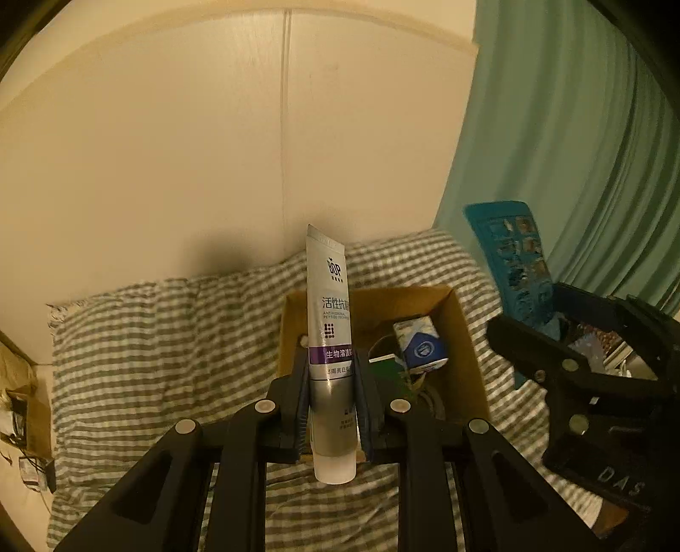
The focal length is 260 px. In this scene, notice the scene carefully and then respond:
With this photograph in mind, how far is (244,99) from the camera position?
0.814 feet

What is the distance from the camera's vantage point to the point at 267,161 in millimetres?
325

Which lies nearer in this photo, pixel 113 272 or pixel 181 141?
pixel 181 141

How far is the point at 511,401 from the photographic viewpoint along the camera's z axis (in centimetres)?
29.6

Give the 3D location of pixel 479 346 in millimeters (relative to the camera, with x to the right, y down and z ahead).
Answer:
(231, 87, 360)

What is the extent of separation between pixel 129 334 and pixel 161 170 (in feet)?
0.79

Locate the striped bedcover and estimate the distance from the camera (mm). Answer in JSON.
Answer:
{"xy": [162, 340], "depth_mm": 328}

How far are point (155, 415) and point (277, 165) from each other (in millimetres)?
397

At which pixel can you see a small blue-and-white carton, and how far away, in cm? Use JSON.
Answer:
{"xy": [419, 344], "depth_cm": 30.1}

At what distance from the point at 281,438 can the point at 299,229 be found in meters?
0.39

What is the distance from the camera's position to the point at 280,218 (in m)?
0.40

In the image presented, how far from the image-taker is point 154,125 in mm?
222

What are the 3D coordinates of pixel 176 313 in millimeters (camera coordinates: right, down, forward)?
(-235, 34, 350)

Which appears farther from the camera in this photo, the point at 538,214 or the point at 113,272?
the point at 538,214

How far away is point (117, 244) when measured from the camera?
1.014ft

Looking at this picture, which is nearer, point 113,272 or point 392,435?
point 392,435

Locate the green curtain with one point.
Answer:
(574, 149)

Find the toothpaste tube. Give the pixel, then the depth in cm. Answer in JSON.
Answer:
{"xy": [330, 340], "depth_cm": 10.3}

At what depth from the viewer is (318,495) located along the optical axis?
0.23 metres

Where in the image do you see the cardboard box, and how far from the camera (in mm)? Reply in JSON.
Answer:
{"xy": [461, 340], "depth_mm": 283}

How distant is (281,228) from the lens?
41.5 centimetres

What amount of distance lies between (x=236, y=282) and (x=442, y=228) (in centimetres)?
44.3
